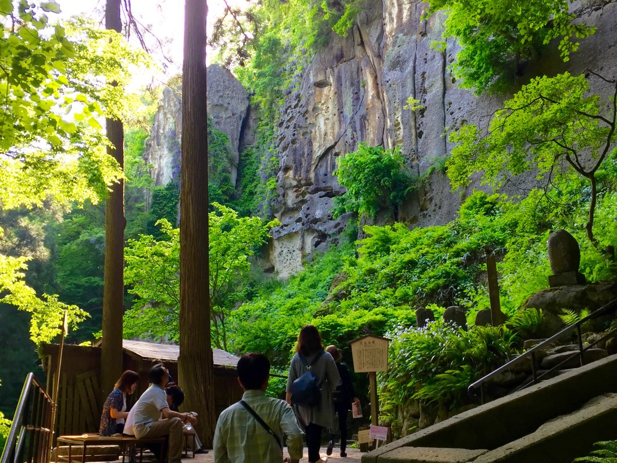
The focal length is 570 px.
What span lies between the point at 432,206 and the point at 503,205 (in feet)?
28.8

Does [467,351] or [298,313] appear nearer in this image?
[467,351]

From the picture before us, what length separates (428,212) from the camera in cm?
2133

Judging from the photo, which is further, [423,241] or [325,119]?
[325,119]

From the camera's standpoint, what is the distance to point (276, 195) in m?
30.0

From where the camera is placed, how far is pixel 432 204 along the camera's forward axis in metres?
21.2

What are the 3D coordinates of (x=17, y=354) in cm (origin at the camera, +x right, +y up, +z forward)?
(-1314, -555, 2587)

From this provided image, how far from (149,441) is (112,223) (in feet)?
21.1

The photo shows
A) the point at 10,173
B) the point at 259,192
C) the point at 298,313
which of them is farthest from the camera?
the point at 259,192

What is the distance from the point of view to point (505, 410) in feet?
17.1

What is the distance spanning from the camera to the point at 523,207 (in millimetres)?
12420

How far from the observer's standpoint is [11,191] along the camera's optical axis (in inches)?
365

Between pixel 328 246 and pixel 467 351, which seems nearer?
pixel 467 351

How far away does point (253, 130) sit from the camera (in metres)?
34.6

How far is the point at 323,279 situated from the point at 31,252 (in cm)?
1388

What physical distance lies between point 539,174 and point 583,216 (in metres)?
2.38

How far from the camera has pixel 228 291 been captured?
21142 millimetres

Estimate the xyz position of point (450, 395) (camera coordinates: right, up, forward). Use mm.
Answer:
(1797, -2073, 7261)

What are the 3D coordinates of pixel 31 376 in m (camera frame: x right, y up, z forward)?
(-2.38, -1.24, 4.92)

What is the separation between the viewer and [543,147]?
32.8ft

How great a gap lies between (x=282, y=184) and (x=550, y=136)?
20.6 meters

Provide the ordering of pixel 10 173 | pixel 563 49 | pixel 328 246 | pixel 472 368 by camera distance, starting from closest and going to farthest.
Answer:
pixel 472 368 < pixel 10 173 < pixel 563 49 < pixel 328 246

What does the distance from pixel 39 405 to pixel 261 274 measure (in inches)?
953
